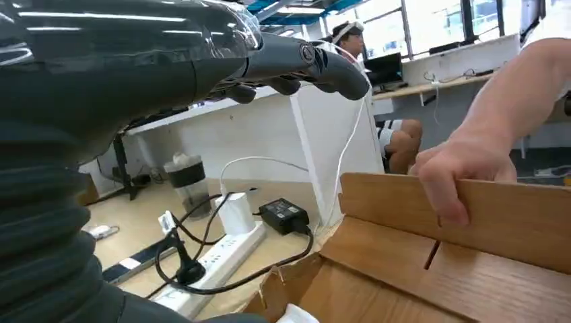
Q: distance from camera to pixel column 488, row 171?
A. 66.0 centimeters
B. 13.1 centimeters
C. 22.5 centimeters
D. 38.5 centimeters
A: C
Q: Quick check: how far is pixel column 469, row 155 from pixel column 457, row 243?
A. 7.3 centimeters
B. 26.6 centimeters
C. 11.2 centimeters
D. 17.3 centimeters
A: A
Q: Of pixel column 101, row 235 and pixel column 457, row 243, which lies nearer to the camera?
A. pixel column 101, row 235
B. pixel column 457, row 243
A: B
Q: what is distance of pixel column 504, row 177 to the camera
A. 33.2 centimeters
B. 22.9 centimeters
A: B
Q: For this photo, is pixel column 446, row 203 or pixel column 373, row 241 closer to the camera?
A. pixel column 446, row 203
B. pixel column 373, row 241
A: A
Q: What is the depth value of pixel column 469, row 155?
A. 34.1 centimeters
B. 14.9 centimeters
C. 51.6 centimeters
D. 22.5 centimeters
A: D
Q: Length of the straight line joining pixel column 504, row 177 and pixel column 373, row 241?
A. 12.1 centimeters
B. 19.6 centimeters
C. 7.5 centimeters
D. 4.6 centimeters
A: A
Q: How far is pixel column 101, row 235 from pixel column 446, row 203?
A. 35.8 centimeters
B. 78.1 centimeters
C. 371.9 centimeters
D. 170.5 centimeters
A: B
